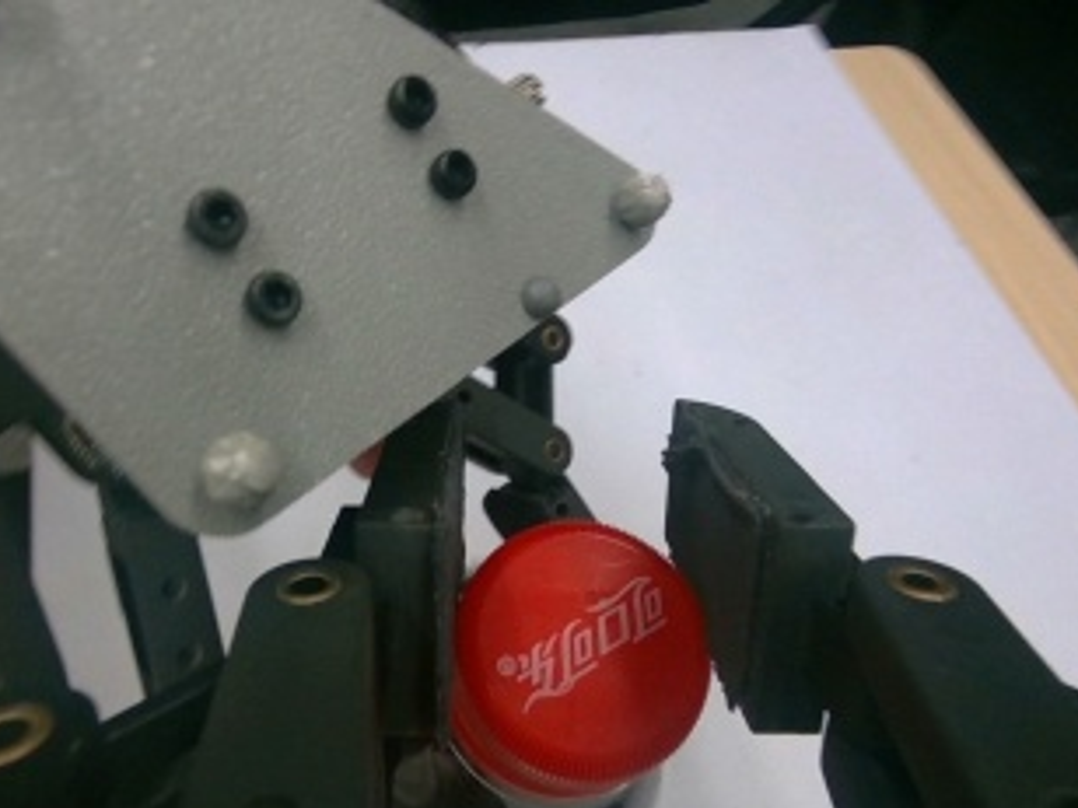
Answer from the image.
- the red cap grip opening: 31 mm
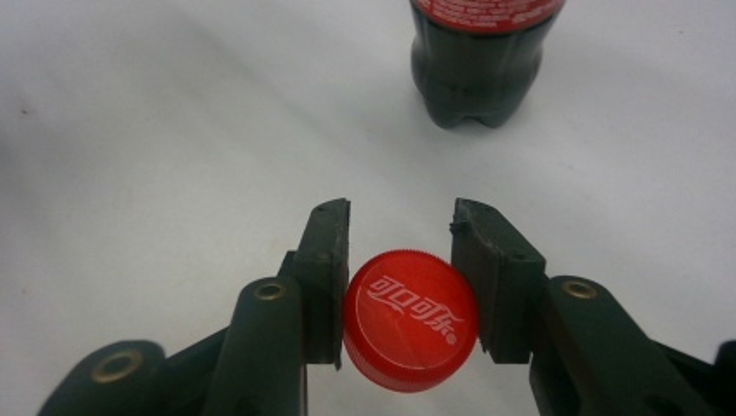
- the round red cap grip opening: 25 mm
